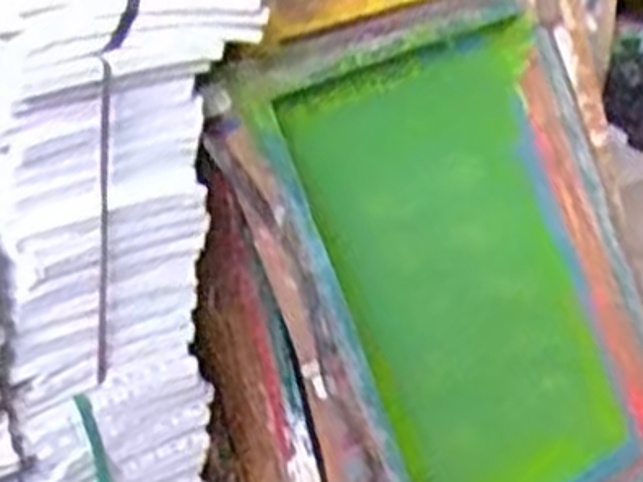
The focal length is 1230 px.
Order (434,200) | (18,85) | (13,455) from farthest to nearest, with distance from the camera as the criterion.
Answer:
(434,200), (13,455), (18,85)

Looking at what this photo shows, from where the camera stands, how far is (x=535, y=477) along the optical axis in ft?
3.236

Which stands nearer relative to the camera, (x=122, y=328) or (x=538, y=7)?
(x=122, y=328)

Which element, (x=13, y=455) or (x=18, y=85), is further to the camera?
(x=13, y=455)

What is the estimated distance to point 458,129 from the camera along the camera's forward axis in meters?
0.983

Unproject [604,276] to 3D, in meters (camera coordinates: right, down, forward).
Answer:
(0.236, 0.031, 1.059)

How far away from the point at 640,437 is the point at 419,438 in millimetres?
213

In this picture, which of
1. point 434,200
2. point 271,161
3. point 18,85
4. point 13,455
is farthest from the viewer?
point 434,200

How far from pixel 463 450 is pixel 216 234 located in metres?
0.267

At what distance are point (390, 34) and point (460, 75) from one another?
3.07 inches

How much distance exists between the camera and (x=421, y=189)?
0.972m

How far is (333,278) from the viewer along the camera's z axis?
86.1 centimetres

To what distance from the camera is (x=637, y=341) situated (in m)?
1.069

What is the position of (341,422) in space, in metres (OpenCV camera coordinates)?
(0.015, 0.131, 0.883)

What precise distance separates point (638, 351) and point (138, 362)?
45.7cm

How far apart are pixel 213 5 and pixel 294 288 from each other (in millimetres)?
207

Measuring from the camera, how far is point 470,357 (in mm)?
982

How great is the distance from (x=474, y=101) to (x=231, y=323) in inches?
10.54

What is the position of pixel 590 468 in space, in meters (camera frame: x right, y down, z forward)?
(0.217, 0.184, 1.008)

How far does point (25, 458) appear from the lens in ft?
2.558

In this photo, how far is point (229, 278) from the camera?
878 millimetres

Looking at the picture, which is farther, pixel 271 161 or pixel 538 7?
pixel 538 7

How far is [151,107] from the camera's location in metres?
0.768
